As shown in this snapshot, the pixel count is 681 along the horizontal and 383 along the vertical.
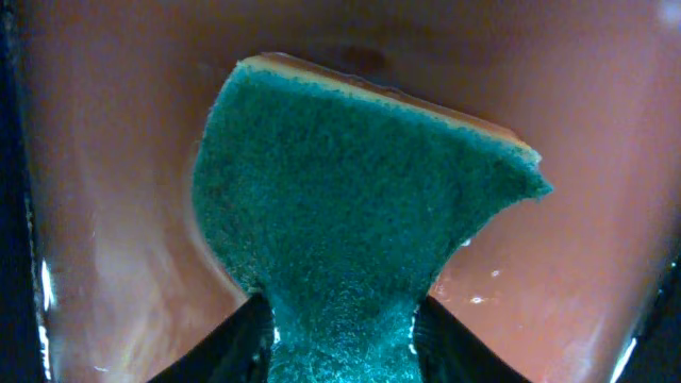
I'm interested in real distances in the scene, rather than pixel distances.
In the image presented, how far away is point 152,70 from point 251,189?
0.036 metres

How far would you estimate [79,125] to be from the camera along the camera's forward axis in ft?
0.269

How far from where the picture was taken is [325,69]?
0.269 feet

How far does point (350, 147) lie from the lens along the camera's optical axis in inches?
2.89

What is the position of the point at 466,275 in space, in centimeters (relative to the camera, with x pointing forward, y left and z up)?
(10.2, -3.6, -2.5)

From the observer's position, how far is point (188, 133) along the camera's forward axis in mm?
85

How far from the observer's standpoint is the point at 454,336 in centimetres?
6.9

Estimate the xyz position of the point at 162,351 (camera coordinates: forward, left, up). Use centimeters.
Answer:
(10.3, 5.5, -4.8)

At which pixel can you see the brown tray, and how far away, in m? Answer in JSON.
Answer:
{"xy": [596, 138], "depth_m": 0.092}

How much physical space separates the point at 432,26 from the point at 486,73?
18 millimetres

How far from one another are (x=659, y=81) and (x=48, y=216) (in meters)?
0.160

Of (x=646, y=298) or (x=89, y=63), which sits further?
(x=646, y=298)

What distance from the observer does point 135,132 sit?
3.29 inches

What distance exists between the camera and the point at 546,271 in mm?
104

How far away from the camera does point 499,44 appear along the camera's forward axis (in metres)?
0.082

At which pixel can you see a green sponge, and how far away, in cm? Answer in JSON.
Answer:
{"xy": [351, 182], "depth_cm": 7.6}

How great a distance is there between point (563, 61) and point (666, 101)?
0.031m

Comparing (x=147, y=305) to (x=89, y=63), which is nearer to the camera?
(x=89, y=63)
